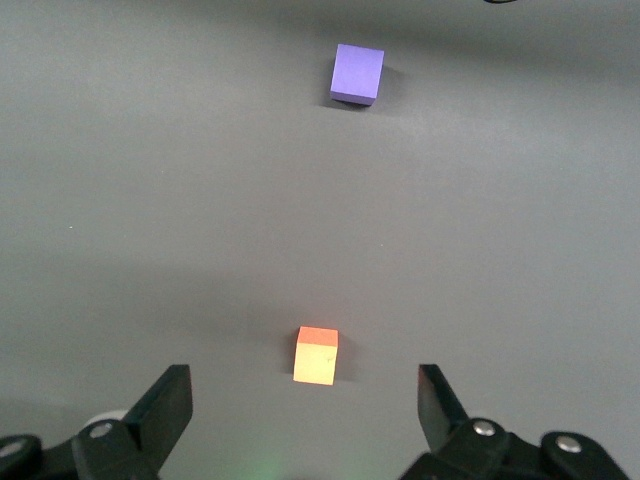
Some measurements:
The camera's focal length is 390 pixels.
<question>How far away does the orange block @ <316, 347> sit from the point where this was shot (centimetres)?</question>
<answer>Around 57.3 cm</answer>
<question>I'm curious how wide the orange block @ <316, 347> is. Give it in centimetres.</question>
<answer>Around 5.8 cm</answer>
